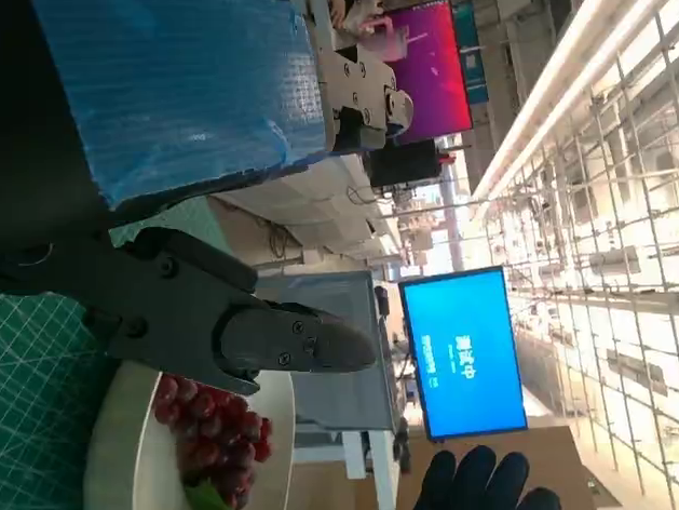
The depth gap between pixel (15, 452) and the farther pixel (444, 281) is 1.3m.
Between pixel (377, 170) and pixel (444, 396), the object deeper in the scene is pixel (377, 170).
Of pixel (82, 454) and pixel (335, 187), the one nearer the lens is pixel (82, 454).
